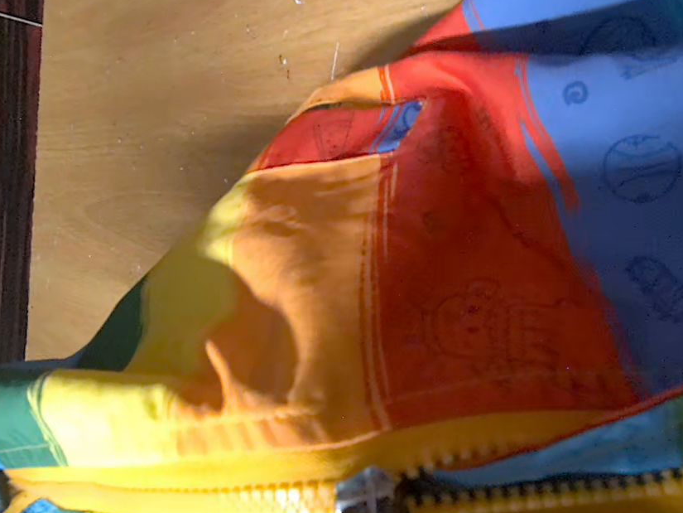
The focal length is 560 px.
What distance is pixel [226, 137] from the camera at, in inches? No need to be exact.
14
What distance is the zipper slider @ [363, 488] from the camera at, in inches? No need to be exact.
4
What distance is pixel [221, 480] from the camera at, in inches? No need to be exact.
5
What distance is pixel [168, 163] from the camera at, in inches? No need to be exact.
16
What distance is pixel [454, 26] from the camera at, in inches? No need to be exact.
7
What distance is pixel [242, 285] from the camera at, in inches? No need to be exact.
6
